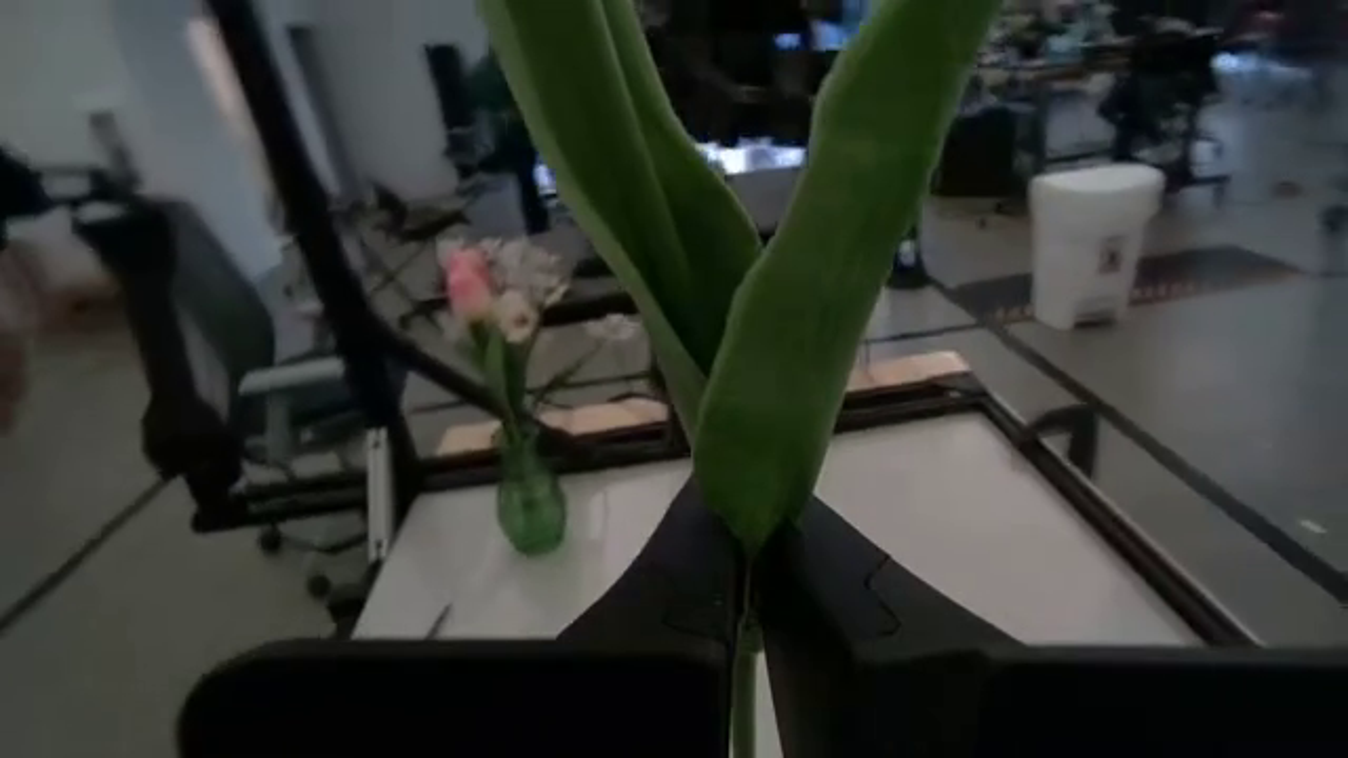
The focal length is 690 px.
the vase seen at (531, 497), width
0.066 m
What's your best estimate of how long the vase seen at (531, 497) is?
0.128 m
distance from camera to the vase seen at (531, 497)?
0.698 m
